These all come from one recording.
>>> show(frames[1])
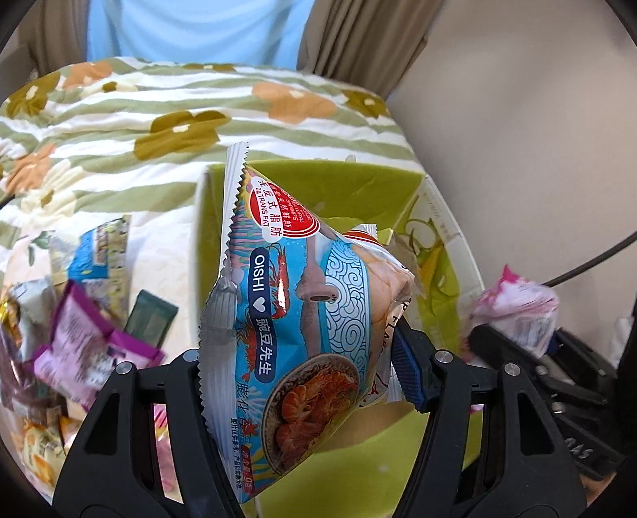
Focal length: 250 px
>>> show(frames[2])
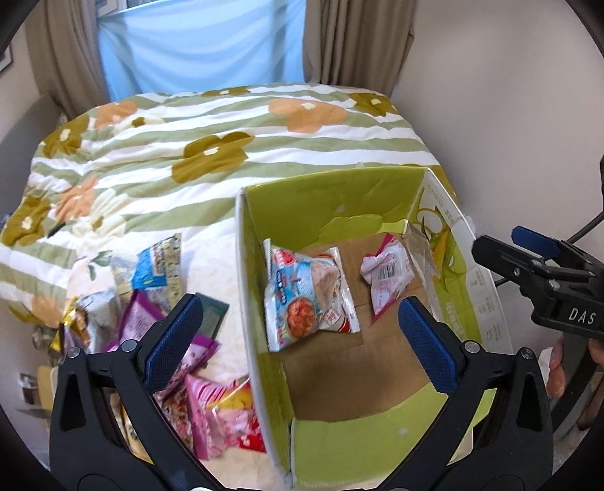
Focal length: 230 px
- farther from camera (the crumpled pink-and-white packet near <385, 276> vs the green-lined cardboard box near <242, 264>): the crumpled pink-and-white packet
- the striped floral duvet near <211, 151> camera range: 73.7 cm
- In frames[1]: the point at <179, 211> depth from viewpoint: 50.8 cm
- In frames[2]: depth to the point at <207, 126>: 80.1 cm
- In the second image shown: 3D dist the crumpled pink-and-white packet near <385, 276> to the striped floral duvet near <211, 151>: 71.1 cm
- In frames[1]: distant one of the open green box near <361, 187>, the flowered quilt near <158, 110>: the flowered quilt
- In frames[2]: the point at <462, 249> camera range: 25.0 cm
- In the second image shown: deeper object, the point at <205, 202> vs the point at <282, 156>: the point at <282, 156>
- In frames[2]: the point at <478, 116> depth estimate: 64.6 cm
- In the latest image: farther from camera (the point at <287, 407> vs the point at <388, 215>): the point at <388, 215>
